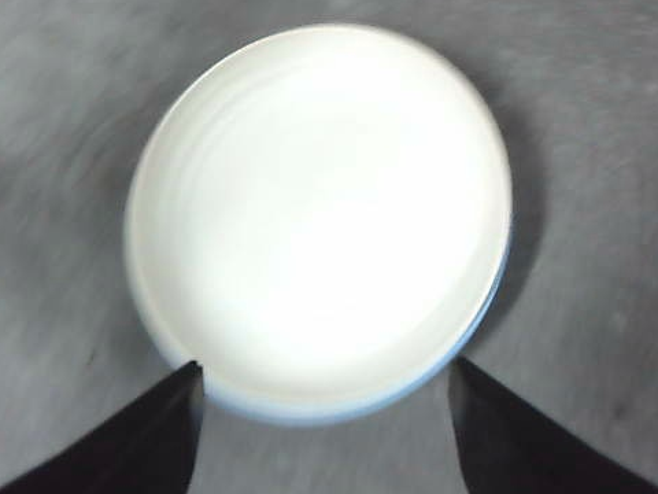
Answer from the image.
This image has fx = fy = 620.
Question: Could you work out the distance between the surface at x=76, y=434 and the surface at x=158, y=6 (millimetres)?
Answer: Approximately 281 mm.

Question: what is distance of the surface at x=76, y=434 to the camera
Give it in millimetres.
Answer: The depth is 348 mm.

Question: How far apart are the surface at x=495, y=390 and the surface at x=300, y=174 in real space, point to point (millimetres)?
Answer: My estimate is 249 mm.

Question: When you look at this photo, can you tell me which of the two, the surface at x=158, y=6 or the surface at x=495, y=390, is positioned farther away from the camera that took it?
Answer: The surface at x=158, y=6 is deeper.

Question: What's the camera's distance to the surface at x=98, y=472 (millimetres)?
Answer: That's 81 mm.

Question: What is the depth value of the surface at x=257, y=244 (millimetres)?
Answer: It's 339 mm away.

